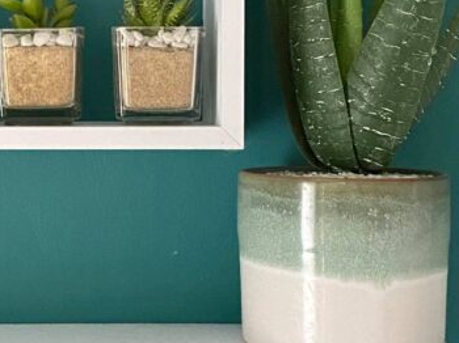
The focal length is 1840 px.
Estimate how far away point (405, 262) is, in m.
1.105
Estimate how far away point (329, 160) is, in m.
1.142
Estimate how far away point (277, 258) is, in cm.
112.7
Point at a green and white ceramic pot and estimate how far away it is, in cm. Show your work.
Location: (344, 262)
Edge pixels: (240, 249), (447, 276)
Size in the image = √((447 - 240)² + (276 - 249)²) = 209 px
True size ≈ 12.5 cm
Distance = focal length · true size / size in the image = 1840 · 12.5 / 209 = 110.0 cm
